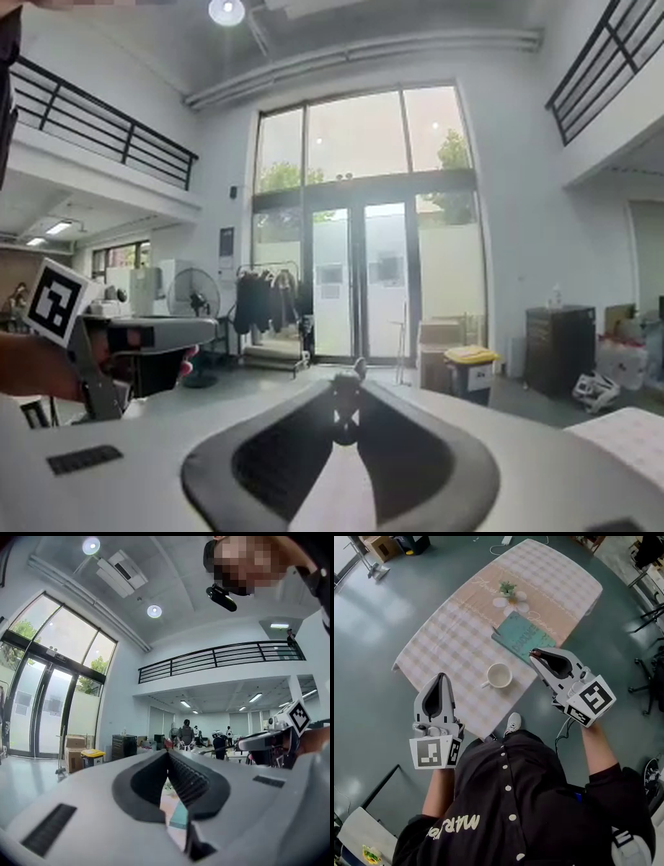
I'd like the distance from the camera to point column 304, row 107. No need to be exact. ~3.9 m
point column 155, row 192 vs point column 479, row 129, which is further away point column 155, row 192
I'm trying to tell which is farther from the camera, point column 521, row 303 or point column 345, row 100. point column 345, row 100
